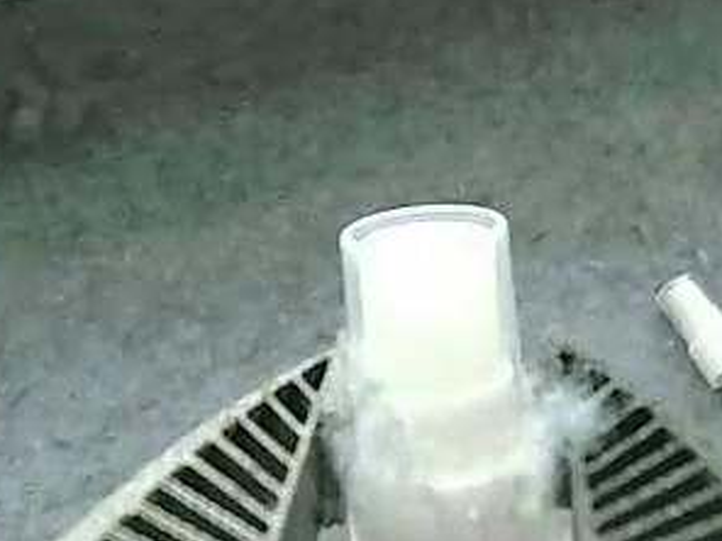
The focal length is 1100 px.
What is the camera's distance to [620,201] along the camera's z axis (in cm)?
45.3

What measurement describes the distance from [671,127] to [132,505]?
407 millimetres

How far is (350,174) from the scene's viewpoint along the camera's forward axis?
46.8cm

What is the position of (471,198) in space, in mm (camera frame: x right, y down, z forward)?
(47, -30, 458)

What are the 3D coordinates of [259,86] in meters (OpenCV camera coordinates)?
(-0.046, -0.083, 0.495)

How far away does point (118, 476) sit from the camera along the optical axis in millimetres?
408

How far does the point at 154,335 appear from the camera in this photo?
43.5 cm

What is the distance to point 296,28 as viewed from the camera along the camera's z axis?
0.511m

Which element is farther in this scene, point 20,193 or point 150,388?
point 20,193

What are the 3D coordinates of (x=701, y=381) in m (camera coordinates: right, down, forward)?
(0.128, 0.042, 0.411)

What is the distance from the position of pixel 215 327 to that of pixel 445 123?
0.135m

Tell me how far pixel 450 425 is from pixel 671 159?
14.85 inches

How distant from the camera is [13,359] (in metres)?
0.434

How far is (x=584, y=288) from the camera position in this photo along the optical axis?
0.433 metres

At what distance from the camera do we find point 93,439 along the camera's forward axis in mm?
415

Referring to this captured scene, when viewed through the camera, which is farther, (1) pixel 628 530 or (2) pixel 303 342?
(2) pixel 303 342

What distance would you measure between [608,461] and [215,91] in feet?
1.333

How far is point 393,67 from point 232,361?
0.519 feet

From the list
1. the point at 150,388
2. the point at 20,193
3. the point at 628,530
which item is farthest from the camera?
the point at 20,193

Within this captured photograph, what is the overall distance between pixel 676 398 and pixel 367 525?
310mm

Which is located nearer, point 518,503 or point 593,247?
point 518,503

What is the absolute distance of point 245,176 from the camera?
471 millimetres

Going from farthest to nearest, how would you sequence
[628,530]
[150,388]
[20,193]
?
[20,193], [150,388], [628,530]
